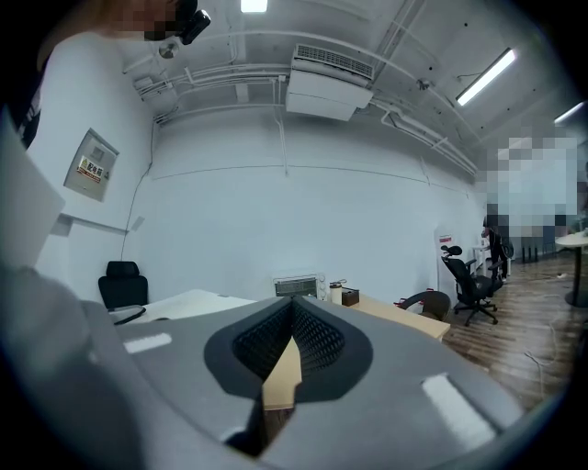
Prompt: Find the distance between pixel (x=239, y=214) and the camera. (in feet) Reply in plain English.
Response: I'd say 4.5 ft.

Prompt: What distance is there between the table near (x=394, y=312) and pixel (x=404, y=216)? (in feet) Reply in plain English.
Response: Approximately 5.1 ft.

Prompt: What's the distance from my viewpoint to the table near (x=394, y=312)? (in feet) Reply in plain English.
Response: It's 2.4 ft away.

Prompt: Checking: how far is pixel (x=336, y=218) from my camera right now? (in feet) Reply in plain English.
Response: It's roughly 5.0 ft from the lens.

Prompt: I want to know how far pixel (x=332, y=117) is from pixel (x=420, y=248). (in feet) Reply in plain English.
Response: It comes to 7.5 ft.

